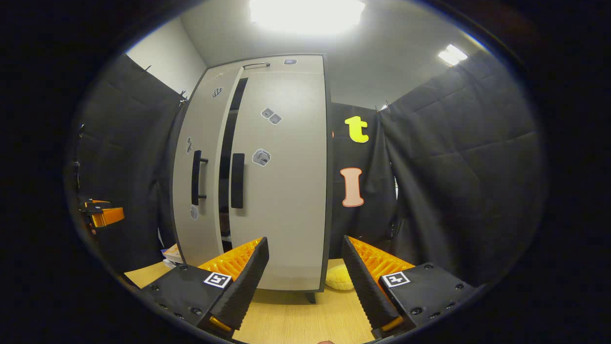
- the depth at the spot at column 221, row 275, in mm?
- About 65 mm from the camera.
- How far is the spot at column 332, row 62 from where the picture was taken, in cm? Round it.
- Depth: 123 cm.
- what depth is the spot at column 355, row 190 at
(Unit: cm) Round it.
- Its depth is about 109 cm.
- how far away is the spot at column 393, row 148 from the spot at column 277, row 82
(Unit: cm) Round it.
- It comes to 99 cm.
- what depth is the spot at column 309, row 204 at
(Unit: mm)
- Roughly 384 mm.
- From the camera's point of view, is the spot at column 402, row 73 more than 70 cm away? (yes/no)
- Yes
